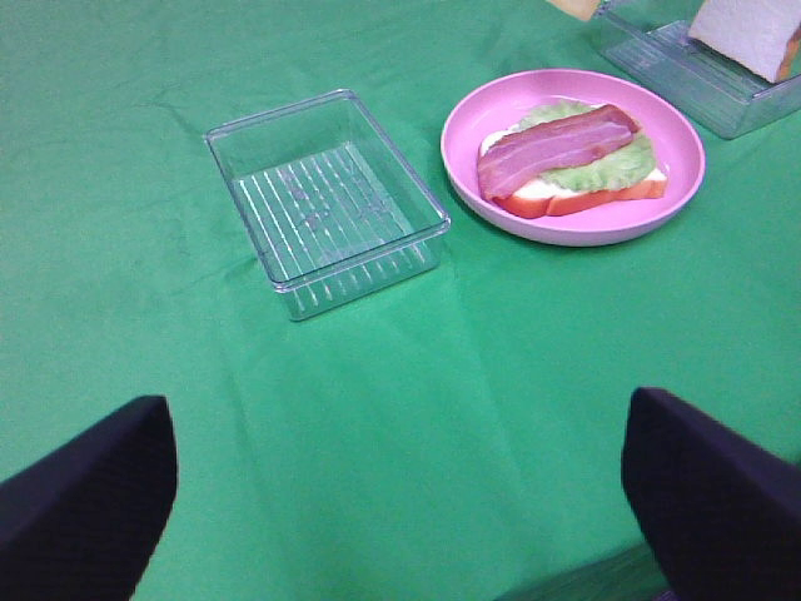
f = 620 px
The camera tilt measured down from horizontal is 52°.
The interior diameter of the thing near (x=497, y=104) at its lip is 19.5 cm.
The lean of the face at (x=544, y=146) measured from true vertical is 89°.
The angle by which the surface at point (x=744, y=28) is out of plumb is 9°.
